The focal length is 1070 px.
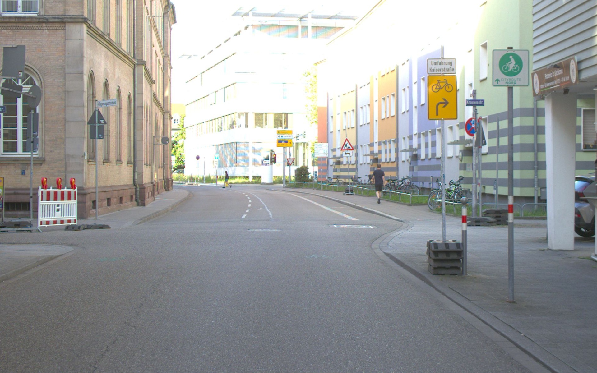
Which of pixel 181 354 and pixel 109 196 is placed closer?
pixel 181 354

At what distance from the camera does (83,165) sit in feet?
104

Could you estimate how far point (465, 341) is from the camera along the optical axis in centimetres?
1017

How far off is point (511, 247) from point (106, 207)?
16.4 meters

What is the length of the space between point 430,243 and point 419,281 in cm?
754

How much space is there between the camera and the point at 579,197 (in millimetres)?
19699

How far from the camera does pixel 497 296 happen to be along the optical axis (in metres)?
13.6

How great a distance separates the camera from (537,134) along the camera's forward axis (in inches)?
1334

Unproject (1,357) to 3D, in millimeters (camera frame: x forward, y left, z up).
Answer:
(9708, 2692, -1580)

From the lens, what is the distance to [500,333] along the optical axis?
1074 centimetres

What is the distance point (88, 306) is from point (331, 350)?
4292mm

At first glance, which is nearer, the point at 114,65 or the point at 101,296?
the point at 101,296

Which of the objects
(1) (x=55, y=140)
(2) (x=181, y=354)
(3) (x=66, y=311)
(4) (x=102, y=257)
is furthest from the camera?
(1) (x=55, y=140)

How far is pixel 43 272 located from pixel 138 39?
27635 mm

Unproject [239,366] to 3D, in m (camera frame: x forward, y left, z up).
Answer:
(8.88, 0.48, -1.52)

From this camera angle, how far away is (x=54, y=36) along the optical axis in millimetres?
31730

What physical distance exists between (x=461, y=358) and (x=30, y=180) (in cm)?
2434

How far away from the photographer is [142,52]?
143 ft

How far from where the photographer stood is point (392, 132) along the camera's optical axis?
68253 millimetres

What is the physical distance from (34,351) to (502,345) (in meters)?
4.40

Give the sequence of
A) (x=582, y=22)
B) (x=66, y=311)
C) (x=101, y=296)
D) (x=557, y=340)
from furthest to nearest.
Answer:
(x=582, y=22) → (x=101, y=296) → (x=66, y=311) → (x=557, y=340)

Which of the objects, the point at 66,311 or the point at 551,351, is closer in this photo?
the point at 551,351

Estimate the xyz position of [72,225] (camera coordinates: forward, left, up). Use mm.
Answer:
(27533, 5789, -1090)
